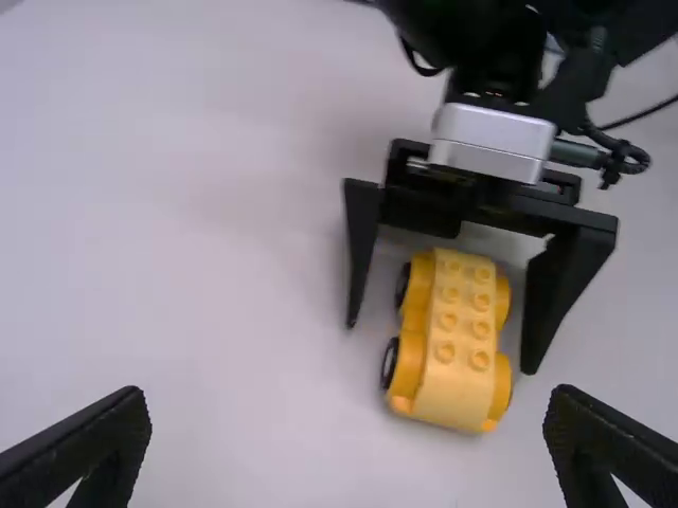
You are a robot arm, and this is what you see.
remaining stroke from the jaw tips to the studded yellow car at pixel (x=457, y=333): 3.6 inches.
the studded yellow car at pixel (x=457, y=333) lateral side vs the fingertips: Right.
